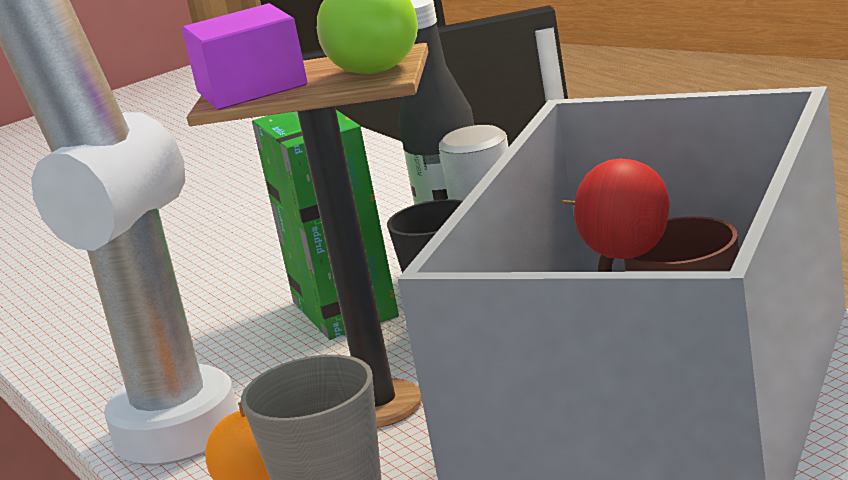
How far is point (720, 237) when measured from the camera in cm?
112.3

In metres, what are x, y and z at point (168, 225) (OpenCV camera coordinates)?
(-0.249, -0.014, 1.579)

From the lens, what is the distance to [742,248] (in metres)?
0.889

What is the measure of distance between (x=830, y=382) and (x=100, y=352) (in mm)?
593

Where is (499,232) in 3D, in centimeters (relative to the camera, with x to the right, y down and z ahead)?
(5.0, -0.5, 106.3)

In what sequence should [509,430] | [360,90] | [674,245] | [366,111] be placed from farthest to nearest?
[366,111], [674,245], [360,90], [509,430]

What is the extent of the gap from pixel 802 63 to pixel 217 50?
380.6 cm

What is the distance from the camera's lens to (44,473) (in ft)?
7.074

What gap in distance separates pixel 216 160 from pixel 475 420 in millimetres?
844

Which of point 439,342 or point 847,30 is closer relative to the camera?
point 439,342

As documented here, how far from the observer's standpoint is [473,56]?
2405mm

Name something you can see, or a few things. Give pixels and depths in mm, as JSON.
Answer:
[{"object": "block", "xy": [245, 55], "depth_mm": 1026}]

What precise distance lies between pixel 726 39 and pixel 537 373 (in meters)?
4.017

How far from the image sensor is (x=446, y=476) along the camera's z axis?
38.63 inches

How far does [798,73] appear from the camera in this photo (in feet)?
14.876

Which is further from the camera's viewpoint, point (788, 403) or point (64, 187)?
point (64, 187)

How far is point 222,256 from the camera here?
147.9 centimetres

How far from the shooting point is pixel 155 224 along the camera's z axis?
1.102m
